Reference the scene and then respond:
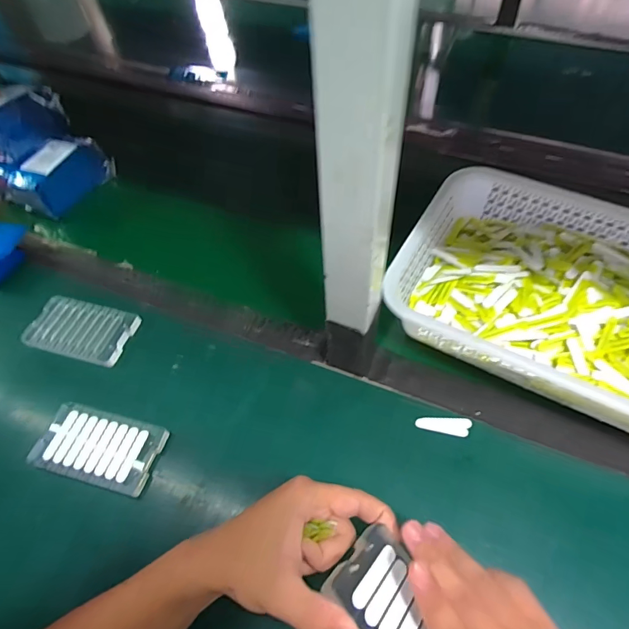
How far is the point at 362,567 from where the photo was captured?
0.27 m

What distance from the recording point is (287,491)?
303 mm

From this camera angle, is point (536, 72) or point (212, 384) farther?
point (536, 72)

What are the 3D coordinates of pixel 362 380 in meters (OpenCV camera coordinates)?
(0.054, 0.075, 0.457)

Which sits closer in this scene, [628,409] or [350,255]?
[350,255]

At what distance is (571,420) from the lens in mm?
417

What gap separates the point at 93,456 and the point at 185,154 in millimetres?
1562

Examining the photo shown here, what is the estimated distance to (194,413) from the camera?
454 millimetres

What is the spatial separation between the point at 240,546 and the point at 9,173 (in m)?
0.65

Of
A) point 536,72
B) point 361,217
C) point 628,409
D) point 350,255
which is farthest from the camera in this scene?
point 536,72

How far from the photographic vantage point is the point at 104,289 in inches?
22.21

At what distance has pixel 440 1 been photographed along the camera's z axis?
52.82 inches

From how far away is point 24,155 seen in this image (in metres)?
0.66

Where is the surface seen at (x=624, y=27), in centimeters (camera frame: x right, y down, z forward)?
(89.8, -82.5, 118.4)

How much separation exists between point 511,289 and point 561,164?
1.171 ft

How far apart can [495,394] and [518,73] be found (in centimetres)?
95.5

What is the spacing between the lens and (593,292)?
1.444 ft

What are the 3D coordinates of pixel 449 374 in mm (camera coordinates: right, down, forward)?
(150, 68, 452)

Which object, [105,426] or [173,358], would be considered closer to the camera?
[105,426]

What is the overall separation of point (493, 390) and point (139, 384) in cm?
39.5

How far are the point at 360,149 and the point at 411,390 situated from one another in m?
0.28

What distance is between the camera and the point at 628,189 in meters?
0.65

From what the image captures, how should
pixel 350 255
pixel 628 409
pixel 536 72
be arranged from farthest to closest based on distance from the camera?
1. pixel 536 72
2. pixel 628 409
3. pixel 350 255
